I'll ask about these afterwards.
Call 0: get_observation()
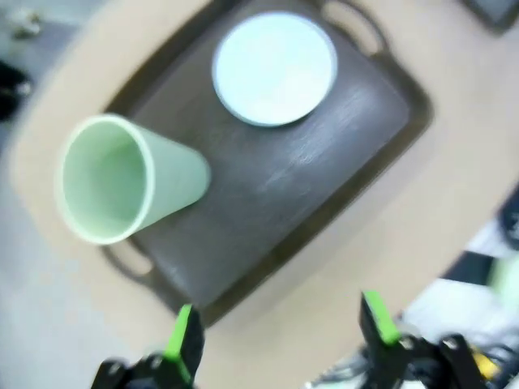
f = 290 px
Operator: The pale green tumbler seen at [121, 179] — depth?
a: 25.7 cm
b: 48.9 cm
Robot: a
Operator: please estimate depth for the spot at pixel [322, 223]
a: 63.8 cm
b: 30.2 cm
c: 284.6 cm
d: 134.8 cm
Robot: b
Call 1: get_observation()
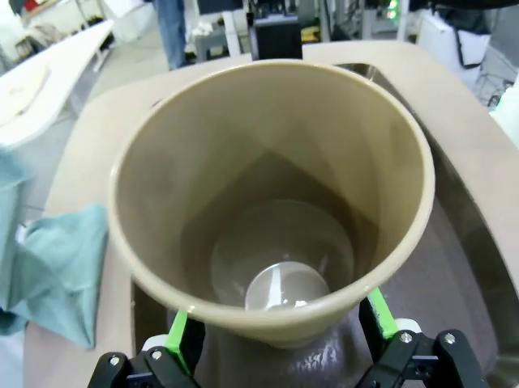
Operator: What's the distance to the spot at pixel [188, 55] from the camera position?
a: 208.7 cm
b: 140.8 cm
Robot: a
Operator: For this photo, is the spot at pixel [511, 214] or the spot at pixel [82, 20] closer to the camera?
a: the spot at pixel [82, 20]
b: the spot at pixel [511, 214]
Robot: b
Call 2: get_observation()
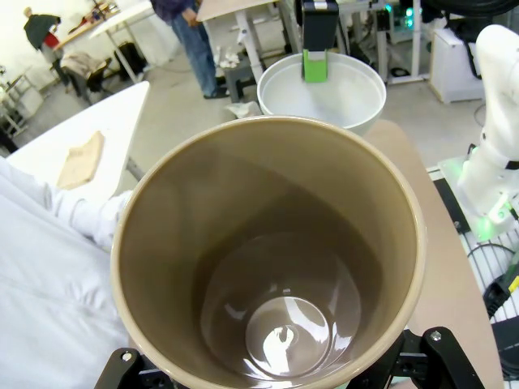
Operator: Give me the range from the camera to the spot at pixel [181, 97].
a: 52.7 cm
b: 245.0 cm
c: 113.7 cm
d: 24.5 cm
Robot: b
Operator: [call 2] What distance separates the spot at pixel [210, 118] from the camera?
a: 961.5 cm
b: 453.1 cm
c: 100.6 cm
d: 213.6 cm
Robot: d
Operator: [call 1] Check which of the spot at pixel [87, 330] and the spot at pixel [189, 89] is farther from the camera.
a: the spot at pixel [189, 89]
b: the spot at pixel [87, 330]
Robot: b
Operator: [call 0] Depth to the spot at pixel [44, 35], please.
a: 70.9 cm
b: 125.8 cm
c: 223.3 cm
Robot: b
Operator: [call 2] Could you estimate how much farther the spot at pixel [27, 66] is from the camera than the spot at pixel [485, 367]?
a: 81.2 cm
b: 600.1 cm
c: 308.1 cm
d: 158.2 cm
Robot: c
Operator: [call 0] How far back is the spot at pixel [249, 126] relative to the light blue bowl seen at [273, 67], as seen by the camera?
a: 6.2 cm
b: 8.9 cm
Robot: a
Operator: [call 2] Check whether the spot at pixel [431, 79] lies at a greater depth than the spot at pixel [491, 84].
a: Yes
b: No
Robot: a
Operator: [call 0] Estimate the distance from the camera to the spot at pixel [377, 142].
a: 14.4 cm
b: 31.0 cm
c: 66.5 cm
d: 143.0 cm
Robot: b
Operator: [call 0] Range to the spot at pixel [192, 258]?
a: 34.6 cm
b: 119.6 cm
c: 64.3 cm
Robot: a
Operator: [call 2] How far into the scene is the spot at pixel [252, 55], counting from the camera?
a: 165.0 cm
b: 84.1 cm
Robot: a
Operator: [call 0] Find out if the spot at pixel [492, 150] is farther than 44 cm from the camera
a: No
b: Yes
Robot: a
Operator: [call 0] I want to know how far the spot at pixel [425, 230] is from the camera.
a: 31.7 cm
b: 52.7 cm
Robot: a
